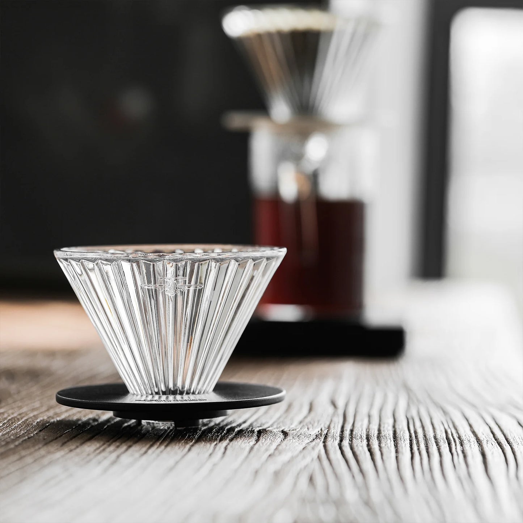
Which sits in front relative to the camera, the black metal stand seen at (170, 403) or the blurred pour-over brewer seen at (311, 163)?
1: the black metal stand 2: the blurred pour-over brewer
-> 1
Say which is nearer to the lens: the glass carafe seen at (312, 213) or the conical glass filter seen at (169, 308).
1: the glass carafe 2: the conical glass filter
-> 2
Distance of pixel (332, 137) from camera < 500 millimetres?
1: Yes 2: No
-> 2
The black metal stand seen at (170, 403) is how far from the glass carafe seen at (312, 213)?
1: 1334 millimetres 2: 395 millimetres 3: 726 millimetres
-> 2
